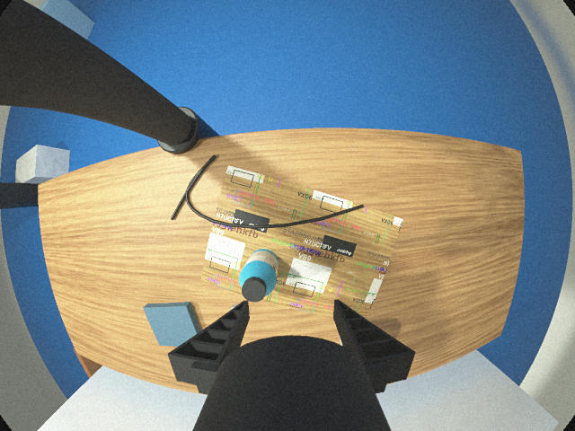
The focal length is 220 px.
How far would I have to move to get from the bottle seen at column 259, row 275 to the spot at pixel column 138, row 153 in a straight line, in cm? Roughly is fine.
35 cm.
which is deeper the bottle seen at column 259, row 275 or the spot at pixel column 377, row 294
The spot at pixel column 377, row 294.
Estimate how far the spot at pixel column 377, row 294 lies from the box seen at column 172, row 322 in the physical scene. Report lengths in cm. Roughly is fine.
42 cm.
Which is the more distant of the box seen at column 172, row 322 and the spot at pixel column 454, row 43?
The spot at pixel column 454, row 43.
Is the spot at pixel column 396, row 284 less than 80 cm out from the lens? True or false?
True.
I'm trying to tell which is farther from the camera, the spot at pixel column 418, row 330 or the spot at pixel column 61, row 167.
The spot at pixel column 61, row 167.
